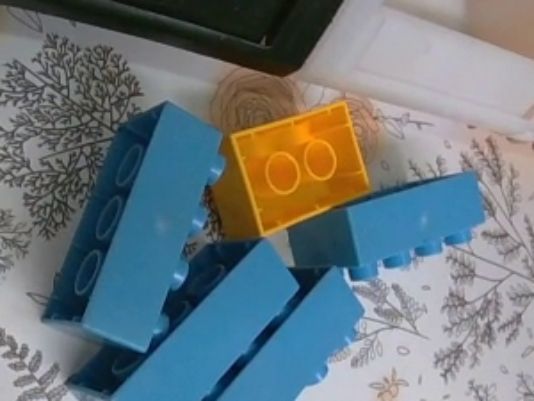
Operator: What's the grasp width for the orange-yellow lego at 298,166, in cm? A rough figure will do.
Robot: Close to 3 centimetres.
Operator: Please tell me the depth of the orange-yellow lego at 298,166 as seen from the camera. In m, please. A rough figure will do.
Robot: The camera is 0.22 metres from the orange-yellow lego at 298,166.
